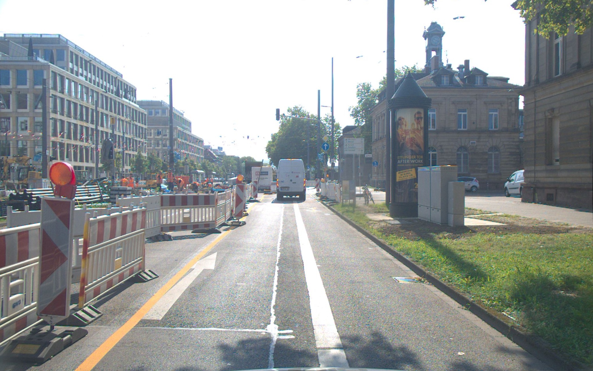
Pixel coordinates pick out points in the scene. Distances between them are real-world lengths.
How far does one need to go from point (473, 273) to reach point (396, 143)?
484 inches

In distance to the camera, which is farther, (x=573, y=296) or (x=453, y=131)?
(x=453, y=131)

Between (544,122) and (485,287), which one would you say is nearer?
(485,287)

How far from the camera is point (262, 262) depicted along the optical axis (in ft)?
30.0

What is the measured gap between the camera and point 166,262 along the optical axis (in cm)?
881

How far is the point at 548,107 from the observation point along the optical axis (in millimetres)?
23297

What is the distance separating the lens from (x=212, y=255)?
384 inches

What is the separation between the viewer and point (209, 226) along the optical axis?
1385 centimetres

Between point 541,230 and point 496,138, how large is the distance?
144ft

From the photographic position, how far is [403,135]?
62.2ft

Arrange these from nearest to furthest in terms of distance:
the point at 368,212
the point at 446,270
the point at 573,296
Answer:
the point at 573,296 < the point at 446,270 < the point at 368,212

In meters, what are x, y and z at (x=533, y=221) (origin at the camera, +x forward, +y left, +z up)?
(14.23, -6.63, -1.05)

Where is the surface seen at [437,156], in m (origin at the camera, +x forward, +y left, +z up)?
(53.07, -14.51, 2.60)

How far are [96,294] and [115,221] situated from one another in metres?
1.71

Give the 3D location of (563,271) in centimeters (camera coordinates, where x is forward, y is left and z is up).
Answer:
(707, -372, -121)

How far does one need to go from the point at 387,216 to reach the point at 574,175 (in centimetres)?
893

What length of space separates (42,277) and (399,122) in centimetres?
1599

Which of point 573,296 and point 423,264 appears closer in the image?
point 573,296

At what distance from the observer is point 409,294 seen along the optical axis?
6.77 meters

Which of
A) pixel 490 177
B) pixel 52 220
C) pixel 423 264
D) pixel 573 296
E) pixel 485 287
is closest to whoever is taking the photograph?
pixel 52 220

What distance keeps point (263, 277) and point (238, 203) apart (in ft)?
29.1

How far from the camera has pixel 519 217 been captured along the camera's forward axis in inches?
611

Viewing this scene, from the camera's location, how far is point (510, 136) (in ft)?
174
